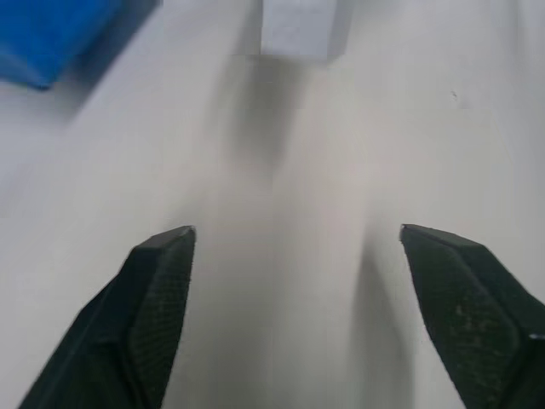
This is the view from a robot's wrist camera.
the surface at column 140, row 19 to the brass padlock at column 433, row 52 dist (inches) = No brass padlock in this image.
